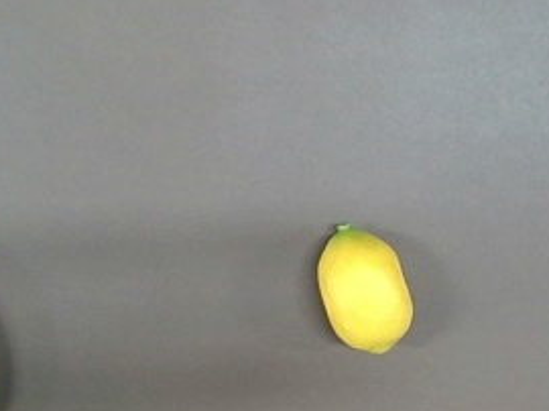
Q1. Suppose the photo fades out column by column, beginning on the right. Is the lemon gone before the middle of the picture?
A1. yes

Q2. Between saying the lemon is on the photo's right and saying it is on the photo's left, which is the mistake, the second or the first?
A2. the second

